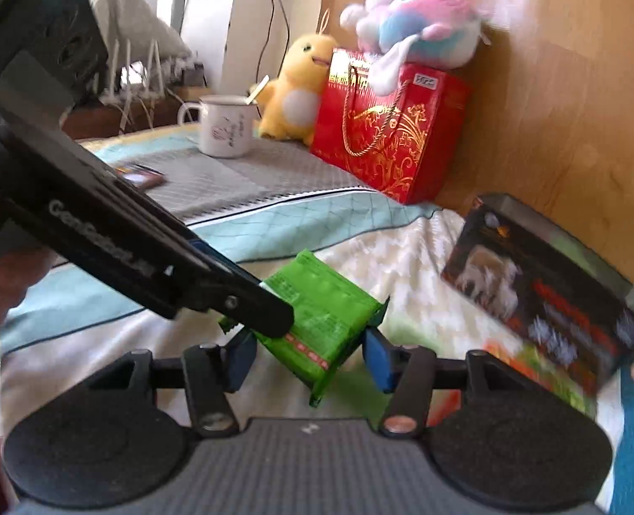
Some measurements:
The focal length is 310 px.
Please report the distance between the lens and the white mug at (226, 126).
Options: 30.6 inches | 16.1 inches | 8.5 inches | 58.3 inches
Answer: 16.1 inches
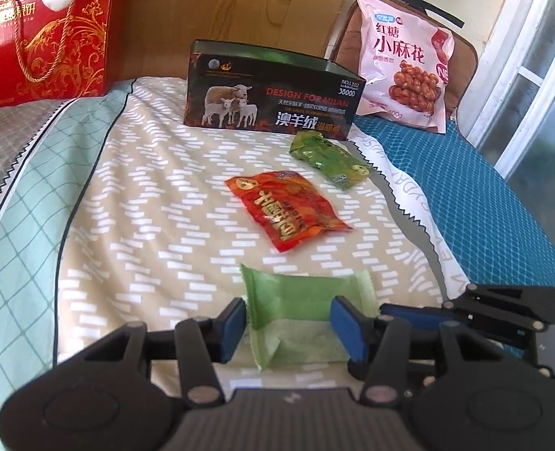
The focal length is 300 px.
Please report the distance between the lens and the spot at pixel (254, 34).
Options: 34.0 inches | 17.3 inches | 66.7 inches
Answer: 17.3 inches
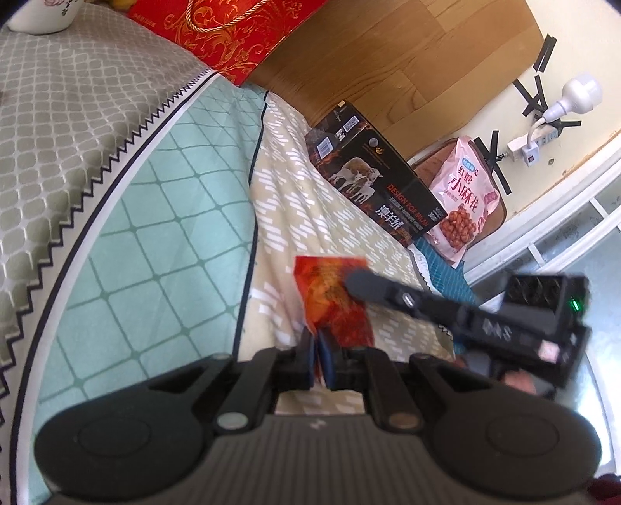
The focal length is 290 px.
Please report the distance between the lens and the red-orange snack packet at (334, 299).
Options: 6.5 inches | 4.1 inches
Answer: 6.5 inches
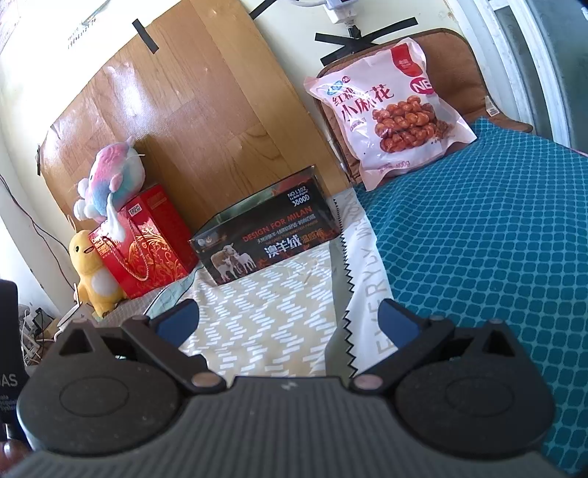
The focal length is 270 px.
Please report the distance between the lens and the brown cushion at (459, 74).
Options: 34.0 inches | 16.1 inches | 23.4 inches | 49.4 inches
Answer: 16.1 inches
